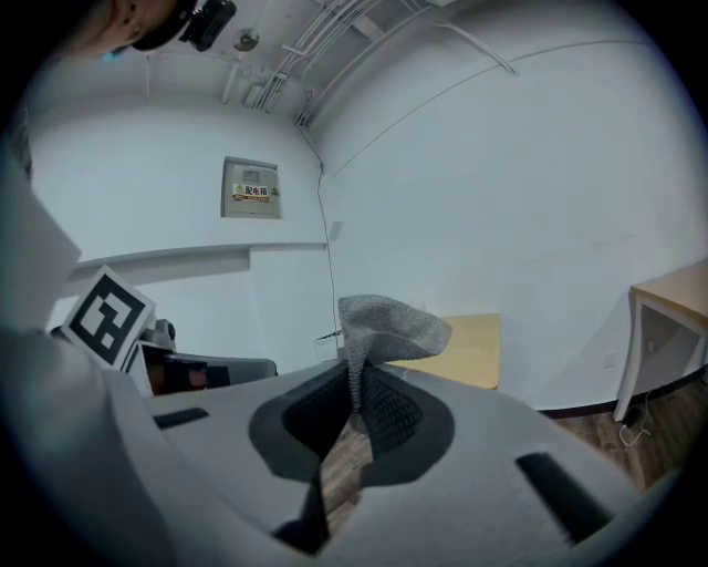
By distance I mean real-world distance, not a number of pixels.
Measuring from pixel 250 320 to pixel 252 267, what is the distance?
377 millimetres

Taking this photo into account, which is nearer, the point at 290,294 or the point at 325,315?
the point at 290,294

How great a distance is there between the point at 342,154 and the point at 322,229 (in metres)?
0.751

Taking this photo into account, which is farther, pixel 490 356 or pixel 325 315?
pixel 325 315

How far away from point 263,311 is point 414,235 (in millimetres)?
1142

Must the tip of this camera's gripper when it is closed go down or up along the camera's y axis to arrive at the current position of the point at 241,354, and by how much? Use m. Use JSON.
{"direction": "down", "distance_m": 0.472}

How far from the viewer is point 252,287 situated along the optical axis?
1.071 m

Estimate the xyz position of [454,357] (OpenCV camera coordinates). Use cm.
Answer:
(33.7, 26.9, 49.1)

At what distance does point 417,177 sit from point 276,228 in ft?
3.483

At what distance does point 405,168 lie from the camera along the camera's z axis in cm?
97.7

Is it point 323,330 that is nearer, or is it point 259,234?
point 259,234

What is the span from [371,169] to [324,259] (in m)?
0.855

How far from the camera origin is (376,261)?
4.115 ft

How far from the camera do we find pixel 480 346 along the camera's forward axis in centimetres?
49.5

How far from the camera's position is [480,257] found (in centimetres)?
75.5

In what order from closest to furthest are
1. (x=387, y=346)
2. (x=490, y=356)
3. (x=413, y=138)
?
(x=387, y=346), (x=490, y=356), (x=413, y=138)

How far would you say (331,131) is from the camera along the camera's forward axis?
1.391 m

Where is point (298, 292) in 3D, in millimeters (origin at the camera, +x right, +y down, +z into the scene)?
(-454, 114, 1273)

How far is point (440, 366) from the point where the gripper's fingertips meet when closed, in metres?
0.508

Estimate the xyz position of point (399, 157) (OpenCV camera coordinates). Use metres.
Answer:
(0.307, -0.836, 0.986)

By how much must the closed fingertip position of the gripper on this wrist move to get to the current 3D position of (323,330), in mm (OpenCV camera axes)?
(-265, 391, 1263)

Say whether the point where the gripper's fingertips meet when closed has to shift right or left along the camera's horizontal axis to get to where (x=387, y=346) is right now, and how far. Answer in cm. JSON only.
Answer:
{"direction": "right", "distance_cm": 2.8}

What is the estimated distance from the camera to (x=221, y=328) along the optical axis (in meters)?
0.909

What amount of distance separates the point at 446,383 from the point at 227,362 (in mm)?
150

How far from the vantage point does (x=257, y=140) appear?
1114 mm

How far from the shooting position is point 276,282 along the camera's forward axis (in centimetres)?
116.3

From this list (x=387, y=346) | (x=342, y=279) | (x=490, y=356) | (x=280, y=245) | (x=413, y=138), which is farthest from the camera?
(x=342, y=279)
